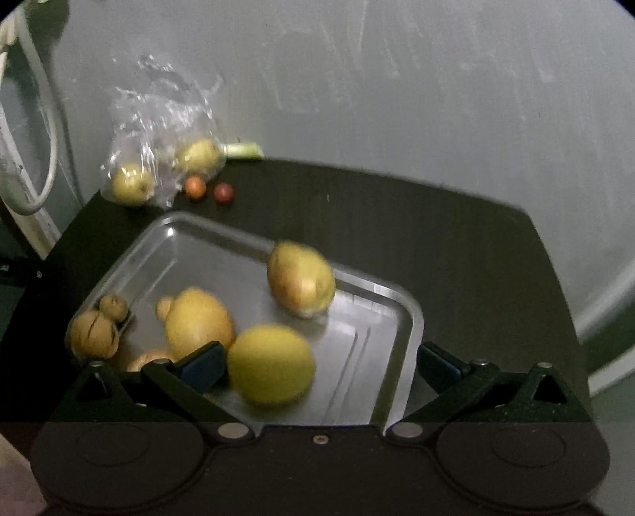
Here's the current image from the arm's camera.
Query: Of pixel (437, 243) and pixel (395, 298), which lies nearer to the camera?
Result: pixel (395, 298)
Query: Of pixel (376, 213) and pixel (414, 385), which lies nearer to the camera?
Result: pixel (414, 385)
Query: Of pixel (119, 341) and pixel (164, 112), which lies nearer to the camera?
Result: pixel (119, 341)
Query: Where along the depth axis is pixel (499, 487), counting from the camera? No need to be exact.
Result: ~3 cm
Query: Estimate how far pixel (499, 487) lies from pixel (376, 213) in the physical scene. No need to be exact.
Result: ~34 cm
